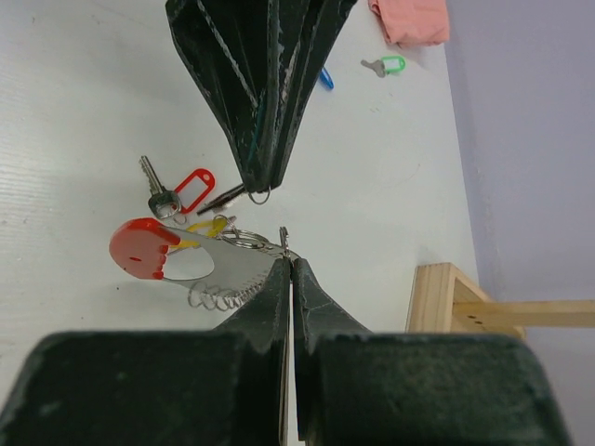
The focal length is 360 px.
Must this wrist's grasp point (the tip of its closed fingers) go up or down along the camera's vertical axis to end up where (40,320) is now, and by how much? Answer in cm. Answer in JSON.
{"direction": "down", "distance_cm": 4.3}

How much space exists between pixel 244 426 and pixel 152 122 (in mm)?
300

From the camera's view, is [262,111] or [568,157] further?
[568,157]

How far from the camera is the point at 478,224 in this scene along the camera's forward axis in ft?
2.095

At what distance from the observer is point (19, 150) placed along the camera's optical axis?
23.5 cm

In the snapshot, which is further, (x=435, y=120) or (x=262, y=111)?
(x=435, y=120)

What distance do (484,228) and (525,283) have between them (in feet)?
0.366

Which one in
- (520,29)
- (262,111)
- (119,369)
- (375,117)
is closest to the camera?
(119,369)

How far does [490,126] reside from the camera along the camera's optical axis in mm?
653

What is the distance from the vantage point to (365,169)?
470 millimetres

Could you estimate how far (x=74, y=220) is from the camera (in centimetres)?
24.8

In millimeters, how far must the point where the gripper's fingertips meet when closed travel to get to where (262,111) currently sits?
62

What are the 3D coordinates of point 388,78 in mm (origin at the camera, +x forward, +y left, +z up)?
(552, -139, 222)

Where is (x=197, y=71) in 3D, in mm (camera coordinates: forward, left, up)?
(154, 43, 65)

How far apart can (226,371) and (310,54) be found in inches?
5.09

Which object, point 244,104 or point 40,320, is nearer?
point 244,104

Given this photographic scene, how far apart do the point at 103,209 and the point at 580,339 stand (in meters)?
0.639

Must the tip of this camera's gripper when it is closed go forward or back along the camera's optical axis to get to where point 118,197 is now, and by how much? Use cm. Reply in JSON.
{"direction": "forward", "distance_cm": 12.0}

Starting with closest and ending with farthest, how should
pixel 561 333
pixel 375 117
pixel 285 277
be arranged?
pixel 285 277 → pixel 375 117 → pixel 561 333

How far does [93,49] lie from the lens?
278 millimetres

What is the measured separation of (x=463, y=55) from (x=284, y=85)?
71.8 centimetres

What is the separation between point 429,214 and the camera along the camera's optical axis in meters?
0.552

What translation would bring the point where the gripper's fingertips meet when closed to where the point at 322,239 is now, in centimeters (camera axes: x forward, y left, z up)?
(24.7, -2.9, 0.0)

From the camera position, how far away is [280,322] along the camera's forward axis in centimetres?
8.4

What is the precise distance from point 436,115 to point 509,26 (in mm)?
215

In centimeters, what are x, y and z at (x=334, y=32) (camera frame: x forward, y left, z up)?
(13.8, -1.4, 7.3)

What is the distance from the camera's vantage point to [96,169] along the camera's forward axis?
263 millimetres
